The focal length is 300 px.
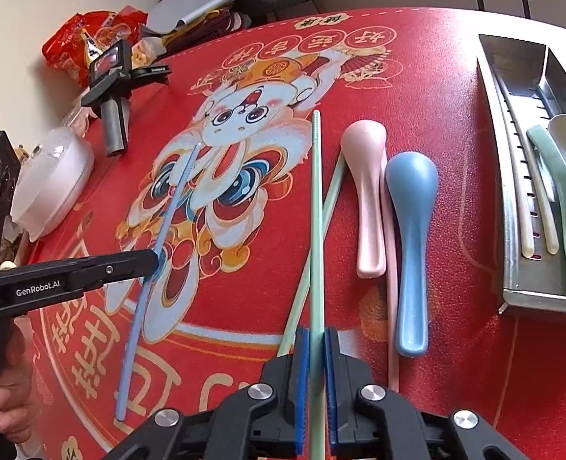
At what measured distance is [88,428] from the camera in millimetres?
195

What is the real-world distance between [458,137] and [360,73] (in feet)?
0.48

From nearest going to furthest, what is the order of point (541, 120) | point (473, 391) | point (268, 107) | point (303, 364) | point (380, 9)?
point (303, 364) → point (473, 391) → point (541, 120) → point (268, 107) → point (380, 9)

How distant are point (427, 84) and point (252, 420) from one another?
0.31 m

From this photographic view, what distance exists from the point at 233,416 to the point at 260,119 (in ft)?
0.98

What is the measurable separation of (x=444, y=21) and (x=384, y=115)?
0.860 feet

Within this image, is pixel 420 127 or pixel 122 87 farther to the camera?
pixel 122 87

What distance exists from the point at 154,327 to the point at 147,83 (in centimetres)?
43.6

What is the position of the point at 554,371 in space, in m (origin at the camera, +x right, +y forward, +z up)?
(0.145, 0.099, -0.073)

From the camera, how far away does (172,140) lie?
37.1 centimetres

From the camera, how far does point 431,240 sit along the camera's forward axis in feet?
0.56

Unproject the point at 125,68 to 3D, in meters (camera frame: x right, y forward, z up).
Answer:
(-0.265, 0.398, 0.269)

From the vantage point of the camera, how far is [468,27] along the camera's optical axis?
29.3cm

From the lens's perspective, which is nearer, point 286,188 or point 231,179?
point 286,188

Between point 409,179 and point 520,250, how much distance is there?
84mm

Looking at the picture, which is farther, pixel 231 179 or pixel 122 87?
pixel 122 87

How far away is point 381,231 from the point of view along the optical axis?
181 millimetres

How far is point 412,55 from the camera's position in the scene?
28.7 centimetres

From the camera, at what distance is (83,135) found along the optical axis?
0.64m

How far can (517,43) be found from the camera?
7.66 inches

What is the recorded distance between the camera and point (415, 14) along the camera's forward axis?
0.35 meters

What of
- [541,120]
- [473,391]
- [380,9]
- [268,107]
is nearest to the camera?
[473,391]

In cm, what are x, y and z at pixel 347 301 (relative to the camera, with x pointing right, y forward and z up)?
(3.8, 17.2, -4.2)
